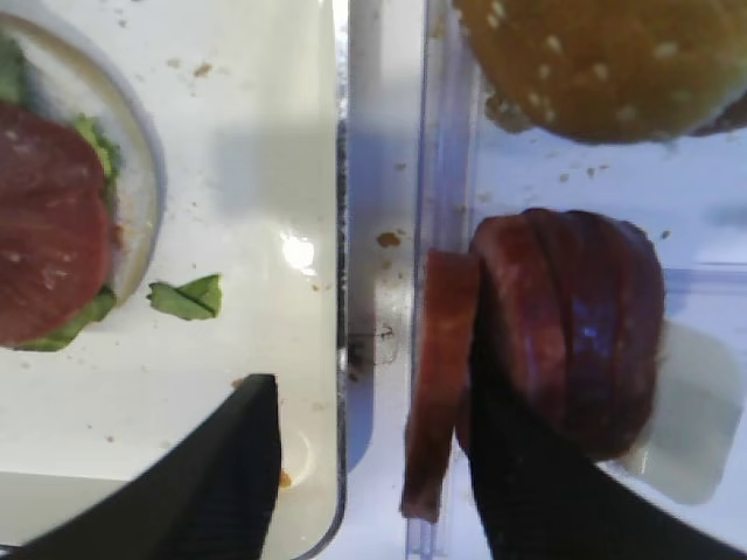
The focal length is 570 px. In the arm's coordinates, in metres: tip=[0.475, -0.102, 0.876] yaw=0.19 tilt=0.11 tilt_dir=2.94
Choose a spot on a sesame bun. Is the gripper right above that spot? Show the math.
Sesame bun: at (598, 70)
Going straight down, the gripper lands at: (394, 303)
Offset right in the picture ≈ 0.034 m
Offset up in the picture ≈ 0.070 m
Picture right, in the arm's axes = (cos(yaw), sin(yaw)) = (cos(0.19), sin(0.19)) = (0.982, 0.189)
Picture up, in the arm's axes = (-sin(yaw), cos(yaw)) = (-0.189, 0.982)
Move = offset right * picture right + offset up * picture up = 0.034 * (0.982, 0.189) + 0.070 * (-0.189, 0.982) = (0.020, 0.075) m
New position = tip + move = (0.475, -0.102) + (0.020, 0.075) = (0.495, -0.027) m
Distance to move = sqrt(0.020^2 + 0.075^2) = 0.078 m
Lined up (within 0.02 m)? 0.078 >= 0.02, so no
